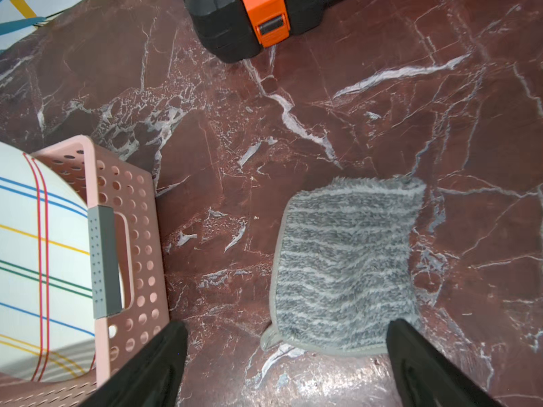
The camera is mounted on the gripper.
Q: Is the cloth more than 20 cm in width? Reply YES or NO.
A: NO.
